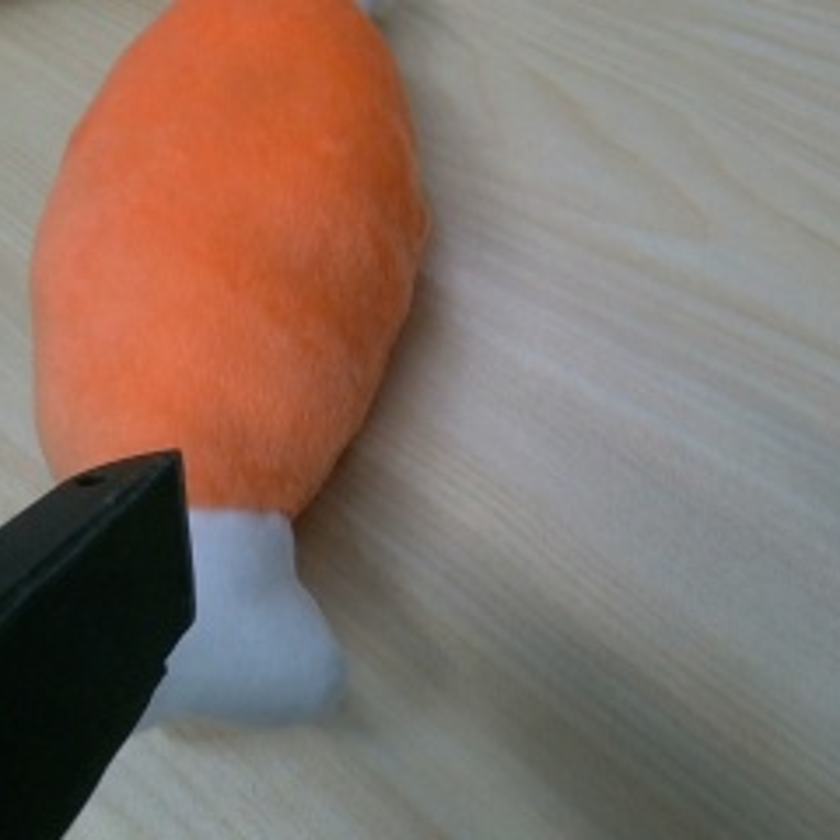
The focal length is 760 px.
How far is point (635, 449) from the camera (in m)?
0.154
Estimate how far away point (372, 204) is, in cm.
14.2
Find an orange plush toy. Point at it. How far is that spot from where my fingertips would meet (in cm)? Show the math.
Where the fingertips would meet: at (538, 463), depth ~ 11.2 cm
Orange plush toy: at (236, 222), depth ~ 13.1 cm
Forward = object depth - fingertip depth = 13.1 - 11.2 = 1.9 cm
Right of the fingertips ~ -5.0 cm
Down from the fingertips ~ -4.0 cm
Distance = sqrt(forward**2 + right**2 + down**2) = sqrt(1.9**2 + (-5.0)**2 + (-4.0)**2) = 6.7 cm
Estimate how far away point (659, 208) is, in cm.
17.7
